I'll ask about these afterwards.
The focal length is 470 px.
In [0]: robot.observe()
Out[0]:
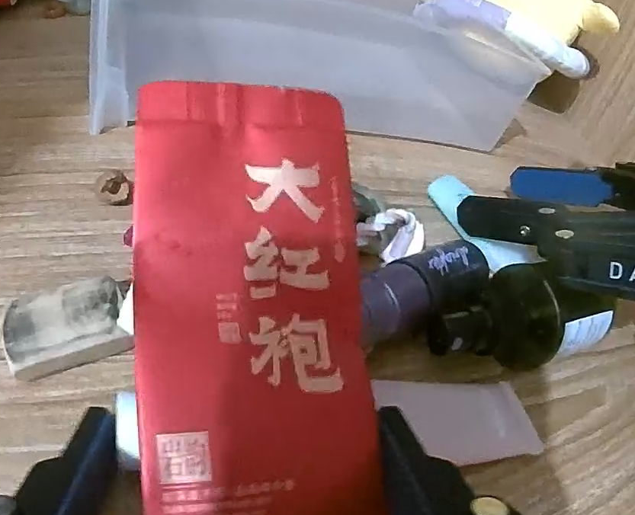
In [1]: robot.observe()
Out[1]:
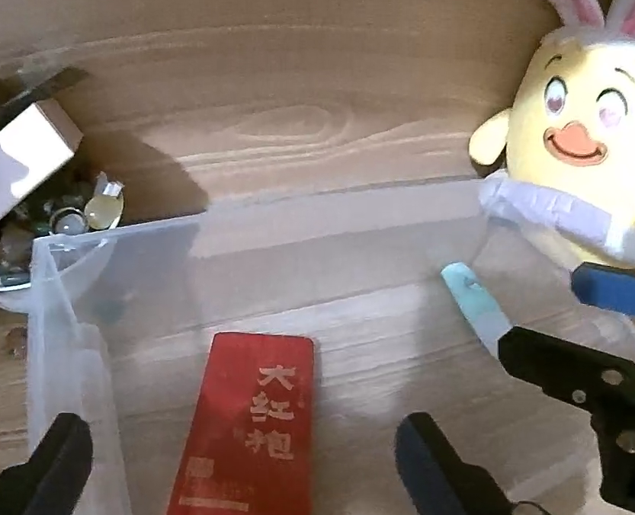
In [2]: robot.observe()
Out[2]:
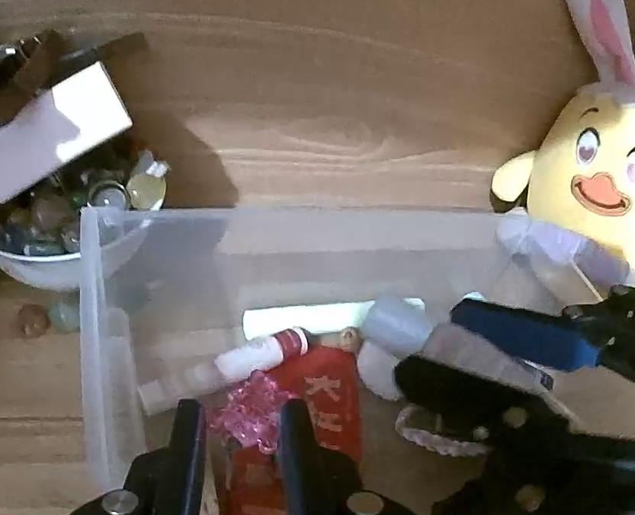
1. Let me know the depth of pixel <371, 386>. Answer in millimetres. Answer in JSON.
{"value_mm": 229}
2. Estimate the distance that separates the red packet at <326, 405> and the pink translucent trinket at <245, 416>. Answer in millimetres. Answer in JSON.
{"value_mm": 43}
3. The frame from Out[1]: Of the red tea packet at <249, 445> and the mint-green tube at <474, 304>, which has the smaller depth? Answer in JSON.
{"value": "red tea packet"}
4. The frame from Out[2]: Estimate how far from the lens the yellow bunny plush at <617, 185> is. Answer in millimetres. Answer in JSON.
{"value_mm": 275}
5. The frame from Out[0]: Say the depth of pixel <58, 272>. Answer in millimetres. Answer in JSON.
{"value_mm": 142}
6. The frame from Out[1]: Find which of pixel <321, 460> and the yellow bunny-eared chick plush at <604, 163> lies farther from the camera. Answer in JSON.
{"value": "yellow bunny-eared chick plush at <604, 163>"}
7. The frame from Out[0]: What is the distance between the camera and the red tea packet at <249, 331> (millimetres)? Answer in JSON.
{"value_mm": 101}
